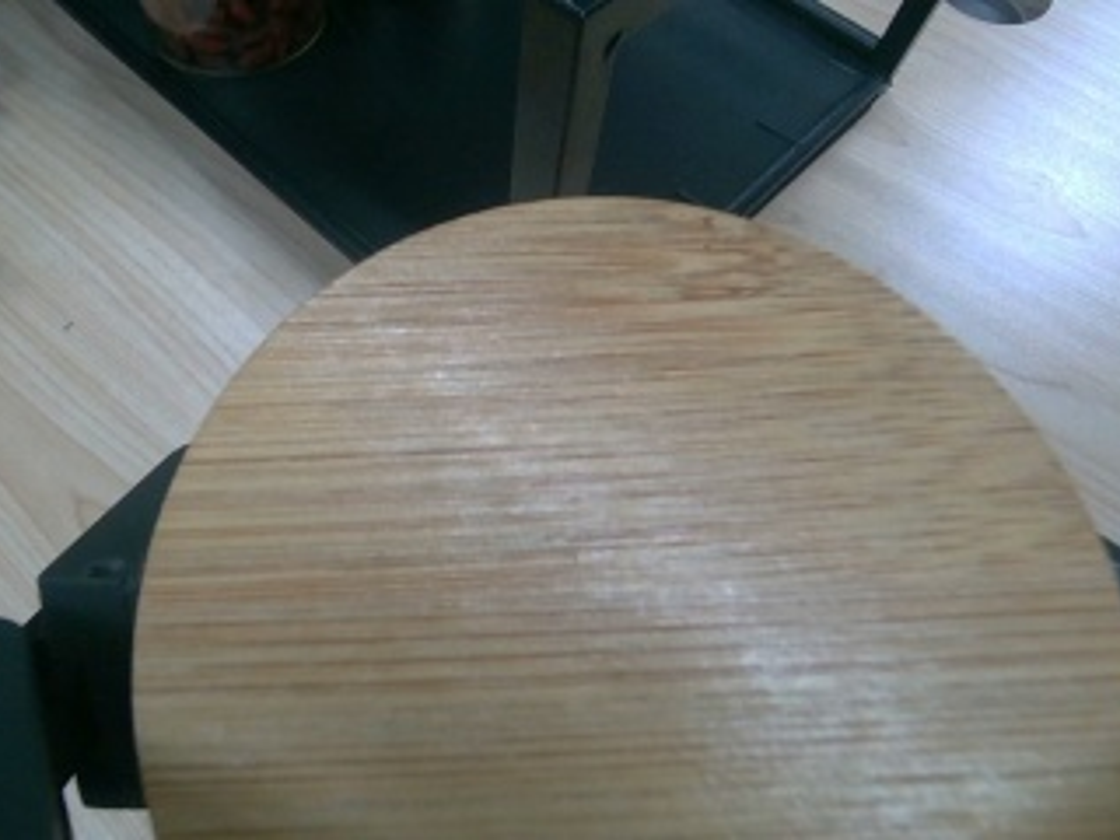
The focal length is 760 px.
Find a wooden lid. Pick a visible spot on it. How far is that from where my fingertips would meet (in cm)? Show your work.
Where the fingertips would meet: at (552, 478), depth: about 11.2 cm
Wooden lid: at (631, 565), depth: about 5.1 cm
Forward = object depth - fingertip depth = 5.1 - 11.2 = -6.1 cm
Right of the fingertips: about 0.0 cm
Down from the fingertips: about 0.1 cm
Straight-line distance = sqrt(forward^2 + right^2 + down^2) = sqrt((-6.1)^2 + 0.0^2 + 0.1^2) = 6.1 cm
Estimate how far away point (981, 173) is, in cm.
27.2
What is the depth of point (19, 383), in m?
0.23
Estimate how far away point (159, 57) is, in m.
0.26
